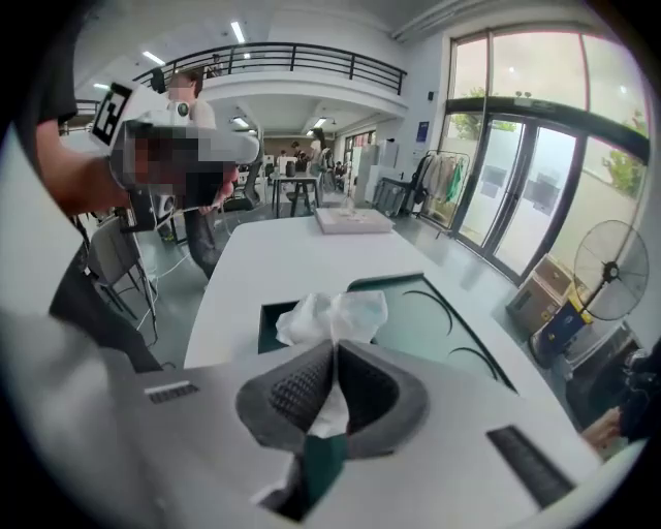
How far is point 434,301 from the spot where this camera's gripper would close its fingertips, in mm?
196

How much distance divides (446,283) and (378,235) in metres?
0.283

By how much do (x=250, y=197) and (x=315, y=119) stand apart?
4335 millimetres

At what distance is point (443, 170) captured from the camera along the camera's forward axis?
2.238m

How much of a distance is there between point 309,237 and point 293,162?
2048mm

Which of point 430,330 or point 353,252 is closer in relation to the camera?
point 430,330

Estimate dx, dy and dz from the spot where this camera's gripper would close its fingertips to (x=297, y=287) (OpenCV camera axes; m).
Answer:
(-0.068, -0.002, 0.203)

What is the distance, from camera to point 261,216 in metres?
2.813

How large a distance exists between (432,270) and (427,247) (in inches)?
89.80

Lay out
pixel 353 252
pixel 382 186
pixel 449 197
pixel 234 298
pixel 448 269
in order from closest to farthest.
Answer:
1. pixel 234 298
2. pixel 353 252
3. pixel 448 269
4. pixel 449 197
5. pixel 382 186

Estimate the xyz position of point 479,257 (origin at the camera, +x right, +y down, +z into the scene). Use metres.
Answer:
(2.615, -0.090, 2.236)

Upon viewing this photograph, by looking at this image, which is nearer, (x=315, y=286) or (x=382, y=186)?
(x=315, y=286)

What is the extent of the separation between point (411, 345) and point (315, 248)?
340 millimetres

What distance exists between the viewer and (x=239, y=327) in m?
0.223

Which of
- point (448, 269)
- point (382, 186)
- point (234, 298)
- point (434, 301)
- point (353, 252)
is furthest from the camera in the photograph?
point (382, 186)

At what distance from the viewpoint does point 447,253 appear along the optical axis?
2.215 m

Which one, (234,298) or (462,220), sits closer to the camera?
(234,298)

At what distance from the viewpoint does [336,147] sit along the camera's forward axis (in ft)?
17.931

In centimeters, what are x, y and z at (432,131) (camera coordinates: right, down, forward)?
(198.2, -268.2, 232.6)

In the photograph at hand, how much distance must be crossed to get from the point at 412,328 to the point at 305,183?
2254 millimetres

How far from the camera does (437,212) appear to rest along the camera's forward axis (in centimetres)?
312.5

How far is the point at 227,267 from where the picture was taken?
334 millimetres

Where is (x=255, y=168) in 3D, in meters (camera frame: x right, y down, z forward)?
(-0.966, -1.140, 1.613)

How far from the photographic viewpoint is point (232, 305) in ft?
0.834

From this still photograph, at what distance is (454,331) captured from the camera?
0.565ft

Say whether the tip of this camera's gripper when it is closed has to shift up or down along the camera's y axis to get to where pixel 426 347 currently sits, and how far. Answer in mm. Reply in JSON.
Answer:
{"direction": "down", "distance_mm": 46}

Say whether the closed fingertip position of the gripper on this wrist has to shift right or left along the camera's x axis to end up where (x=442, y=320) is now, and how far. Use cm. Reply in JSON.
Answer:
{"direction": "right", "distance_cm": 15.7}
